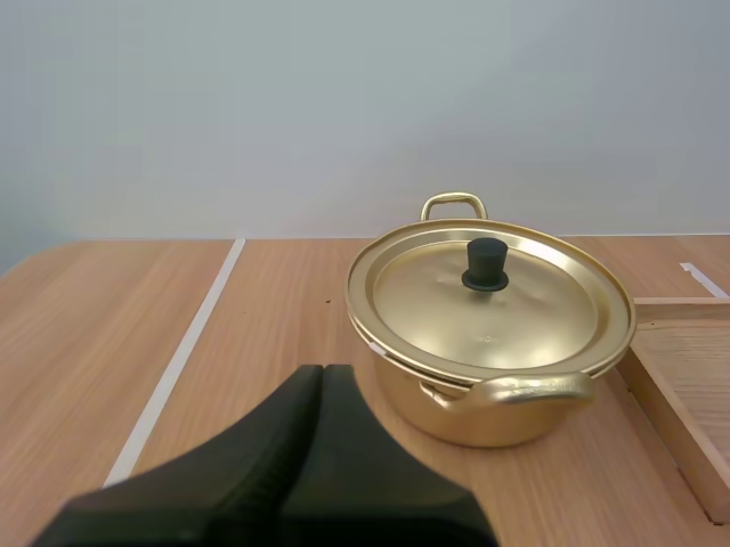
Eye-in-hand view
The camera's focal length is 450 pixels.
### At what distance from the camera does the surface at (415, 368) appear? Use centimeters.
The camera is 22.2 cm from the surface at (415, 368).

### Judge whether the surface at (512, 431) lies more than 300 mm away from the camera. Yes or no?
no

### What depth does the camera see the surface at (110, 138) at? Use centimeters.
42.5 cm from the camera.

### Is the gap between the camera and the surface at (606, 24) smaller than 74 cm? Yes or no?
yes

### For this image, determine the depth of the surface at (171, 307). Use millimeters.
Roughly 381 mm.

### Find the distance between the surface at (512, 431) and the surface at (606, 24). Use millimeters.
Looks like 340 mm.

